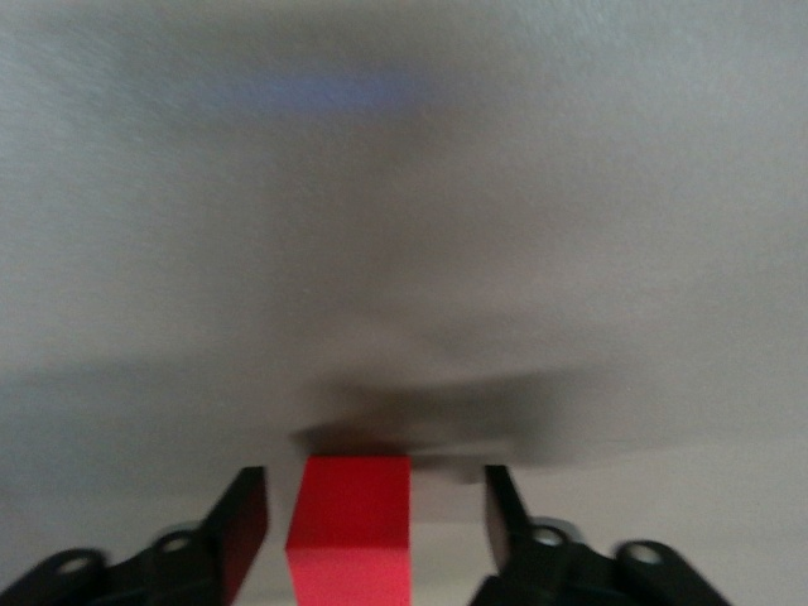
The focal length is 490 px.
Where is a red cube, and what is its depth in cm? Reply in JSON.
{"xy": [351, 530], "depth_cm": 14.0}
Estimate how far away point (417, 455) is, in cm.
15.8
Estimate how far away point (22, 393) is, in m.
0.148
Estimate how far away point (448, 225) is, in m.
0.119
